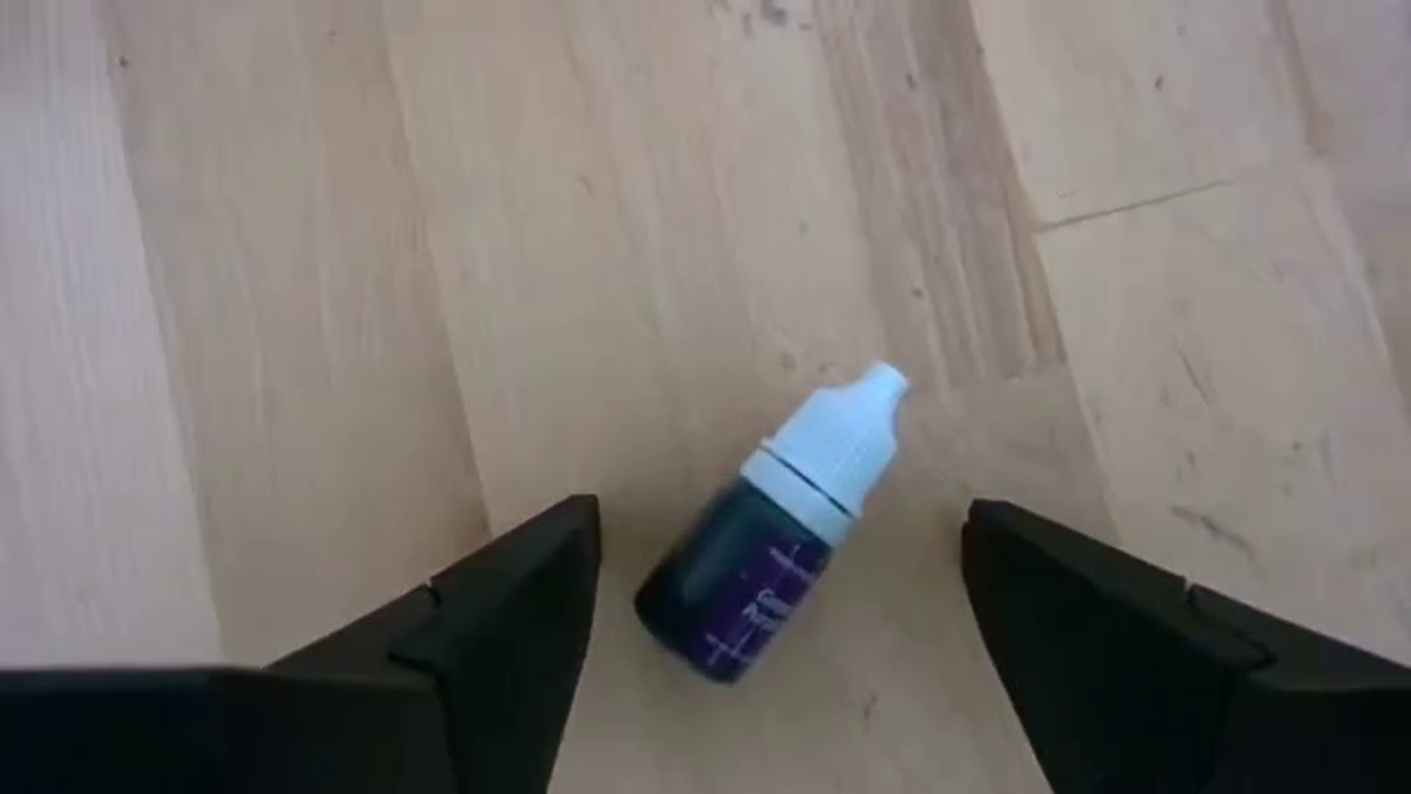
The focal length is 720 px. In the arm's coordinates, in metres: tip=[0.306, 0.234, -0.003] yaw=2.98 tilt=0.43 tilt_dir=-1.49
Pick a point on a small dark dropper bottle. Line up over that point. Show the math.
Small dark dropper bottle: at (772, 554)
Where the gripper would land: (776, 522)
Error right in the image ≈ 0.000 m
Error up in the image ≈ -0.004 m
Image right, in the arm's axes = (cos(yaw), sin(yaw)) = (cos(2.98), sin(2.98)) = (-0.987, 0.161)
Image up, in the arm's axes = (-sin(yaw), cos(yaw)) = (-0.161, -0.987)
Move = error right · image right + error up · image up = 0.000 · (-0.987, 0.161) + (-0.004) · (-0.161, -0.987) = (0.001, 0.004) m
New position = tip + move = (0.306, 0.234) + (0.001, 0.004) = (0.307, 0.238) m
Distance to move = √(0.001² + 0.004²) = 0.004 m
Lined up already (within 0.02 m)? 0.004 < 0.02, so yes
